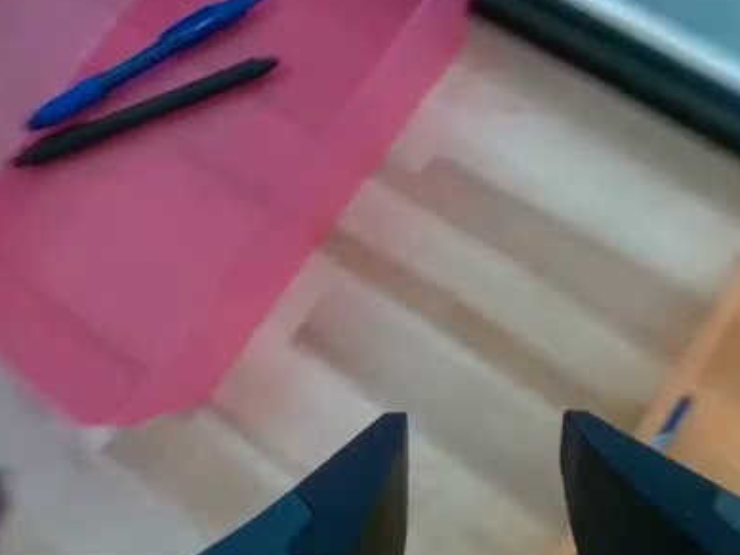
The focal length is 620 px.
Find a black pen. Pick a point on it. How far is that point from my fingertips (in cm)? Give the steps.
Where the fingertips would meet: pixel (491, 437), depth ≈ 10.9 cm
Black pen: pixel (81, 136), depth ≈ 30.9 cm
Ahead = object depth - fingertip depth = 30.9 - 10.9 = 20.0 cm
Right of the fingertips ≈ -18.6 cm
Down from the fingertips ≈ -11.6 cm
Total distance = √(ahead² + right² + down²) = √(20.0² + (-18.6)² + (-11.6)²) = 29.7 cm
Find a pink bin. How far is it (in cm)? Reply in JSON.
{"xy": [109, 260], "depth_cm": 30.3}
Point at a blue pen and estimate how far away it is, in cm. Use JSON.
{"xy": [220, 14], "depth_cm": 31.1}
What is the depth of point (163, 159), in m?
0.310
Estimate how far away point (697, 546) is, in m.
0.063
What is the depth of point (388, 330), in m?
0.284
